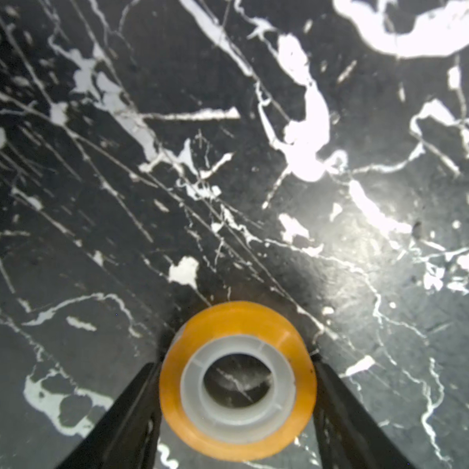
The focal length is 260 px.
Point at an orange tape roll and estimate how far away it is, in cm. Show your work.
Position in the image: (246, 434)
Edges: (169, 348), (310, 417)
Apparent size = √((310 − 169)² + (417 − 348)²) = 157 px
Physical size ≈ 5.0 cm
Distance = focal length × physical size / apparent size = 260 × 5.0 / 157 = 8.3 cm
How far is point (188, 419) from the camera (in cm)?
8.3
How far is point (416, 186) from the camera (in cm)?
8.2
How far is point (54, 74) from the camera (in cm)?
8.0
